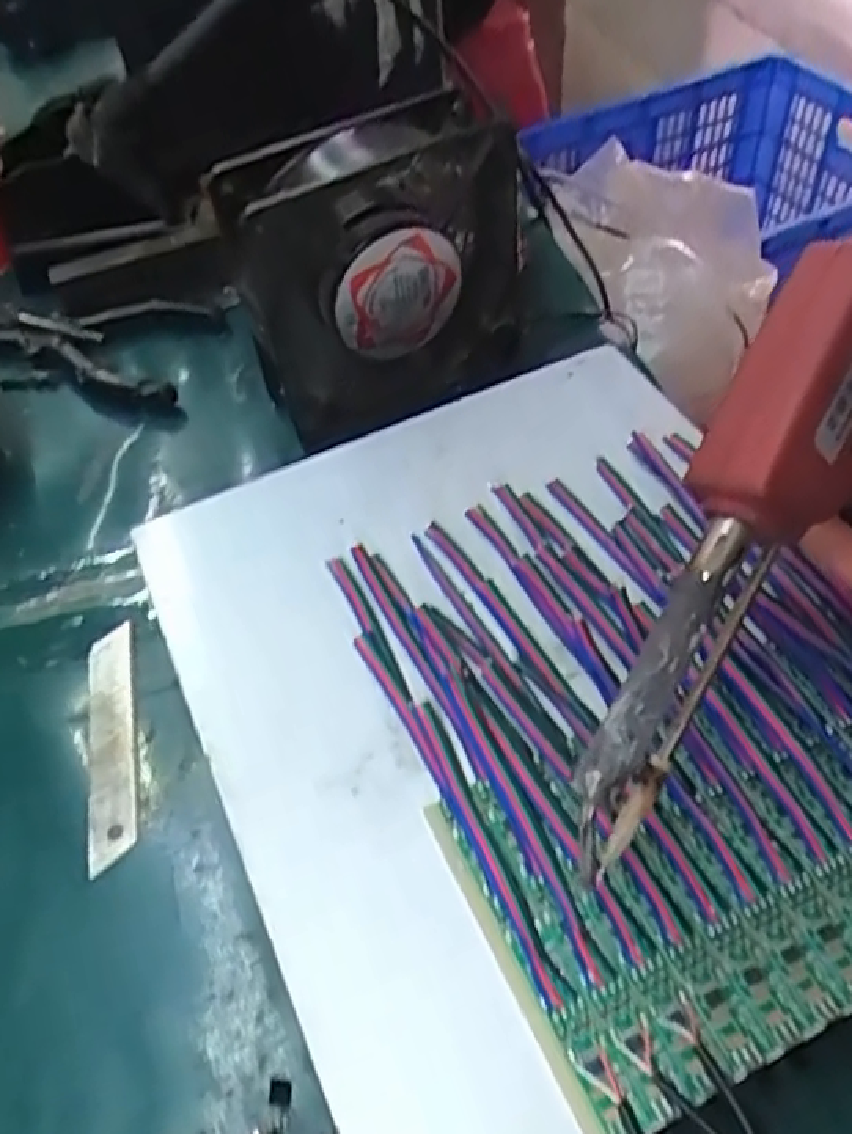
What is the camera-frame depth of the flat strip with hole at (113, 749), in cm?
33.4
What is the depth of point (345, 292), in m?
0.386
